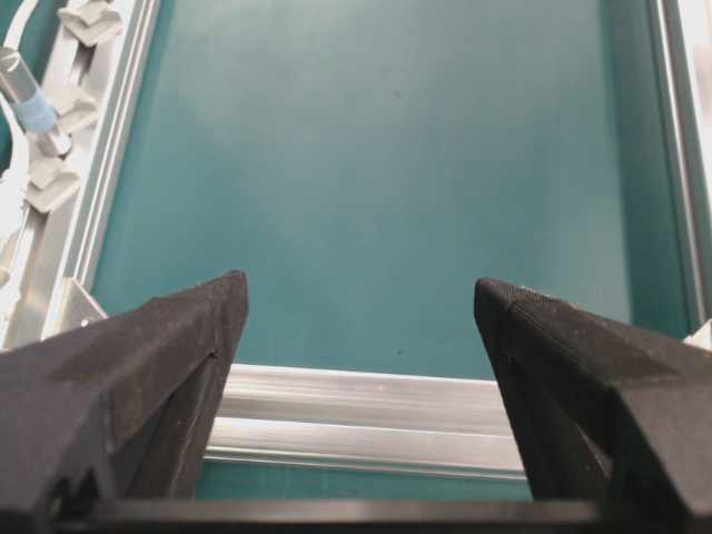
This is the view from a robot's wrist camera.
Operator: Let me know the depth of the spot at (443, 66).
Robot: 33.1 centimetres.
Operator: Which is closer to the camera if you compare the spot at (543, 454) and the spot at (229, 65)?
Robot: The spot at (543, 454).
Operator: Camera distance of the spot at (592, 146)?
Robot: 31.3 centimetres.
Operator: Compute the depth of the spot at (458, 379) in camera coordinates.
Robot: 24.2 centimetres.
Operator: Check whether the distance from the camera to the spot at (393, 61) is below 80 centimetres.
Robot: Yes.
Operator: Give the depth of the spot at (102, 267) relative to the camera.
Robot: 28.7 centimetres.
